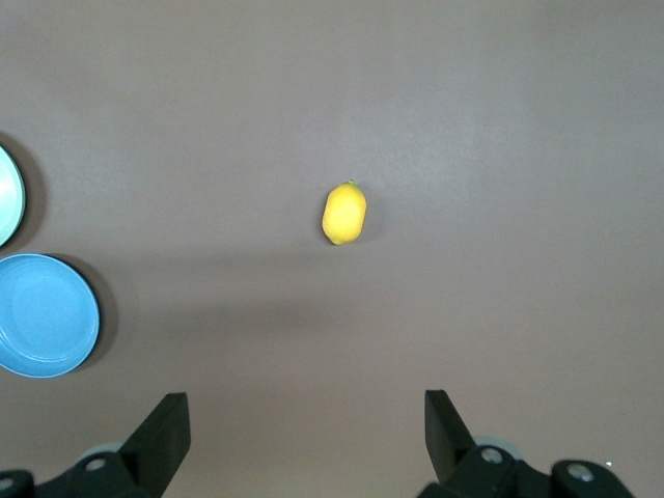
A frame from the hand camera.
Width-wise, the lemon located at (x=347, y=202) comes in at 0.05 meters.
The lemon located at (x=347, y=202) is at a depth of 0.55 meters.
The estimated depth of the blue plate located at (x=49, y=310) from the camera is 0.64 meters.
